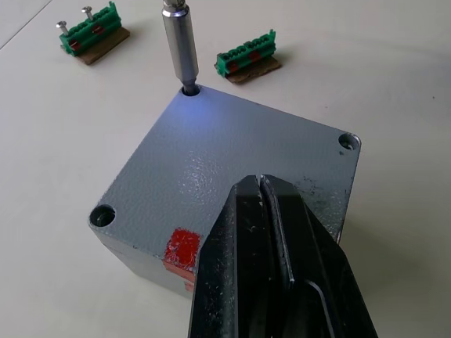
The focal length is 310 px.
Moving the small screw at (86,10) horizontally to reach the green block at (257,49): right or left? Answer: right
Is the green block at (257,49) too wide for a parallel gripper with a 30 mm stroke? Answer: No
